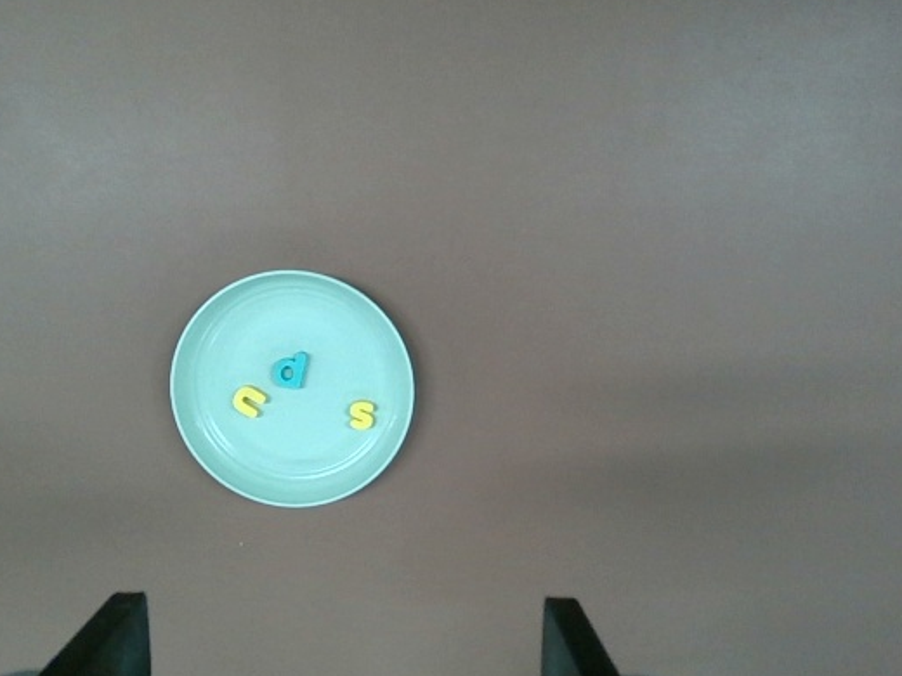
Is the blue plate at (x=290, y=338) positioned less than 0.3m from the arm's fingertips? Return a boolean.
False
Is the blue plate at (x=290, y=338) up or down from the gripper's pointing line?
Up
